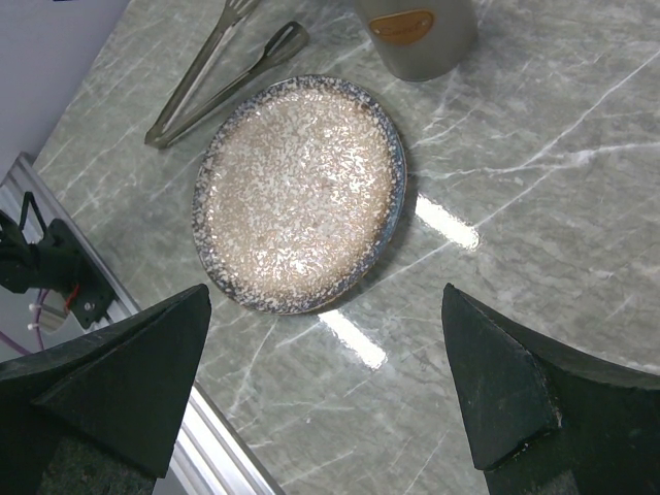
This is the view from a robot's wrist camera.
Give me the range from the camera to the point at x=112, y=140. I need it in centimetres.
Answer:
about 63.6 cm
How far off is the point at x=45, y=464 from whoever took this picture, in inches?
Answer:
about 2.7 in
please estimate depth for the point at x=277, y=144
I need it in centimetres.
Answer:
about 48.5 cm
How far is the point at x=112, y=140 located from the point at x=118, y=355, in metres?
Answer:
about 0.655 m
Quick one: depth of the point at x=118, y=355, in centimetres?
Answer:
about 8.9 cm
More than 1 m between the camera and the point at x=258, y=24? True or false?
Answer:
false
